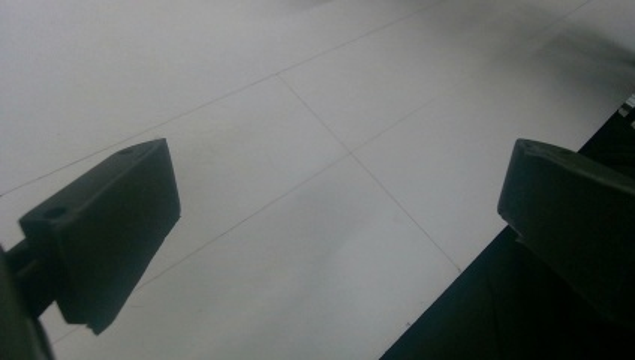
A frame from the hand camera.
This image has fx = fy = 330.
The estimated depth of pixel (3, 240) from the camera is 0.176 m.
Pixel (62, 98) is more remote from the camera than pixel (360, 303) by 0.037 m.
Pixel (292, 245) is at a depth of 0.199 m.
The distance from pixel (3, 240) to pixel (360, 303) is 0.199 m.
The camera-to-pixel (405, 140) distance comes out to 0.253 m.
